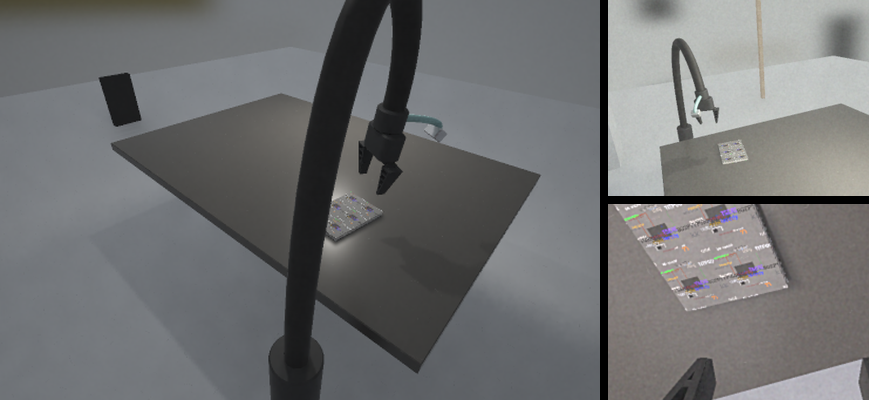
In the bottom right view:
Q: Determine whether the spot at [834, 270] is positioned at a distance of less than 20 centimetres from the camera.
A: no
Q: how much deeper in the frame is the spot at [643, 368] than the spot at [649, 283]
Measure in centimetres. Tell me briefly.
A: by 10.4 centimetres
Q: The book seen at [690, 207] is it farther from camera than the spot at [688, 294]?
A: no
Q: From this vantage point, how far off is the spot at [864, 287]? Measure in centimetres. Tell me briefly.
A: 29.1 centimetres from the camera.
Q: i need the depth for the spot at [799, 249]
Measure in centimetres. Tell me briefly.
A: 28.0 centimetres or so.
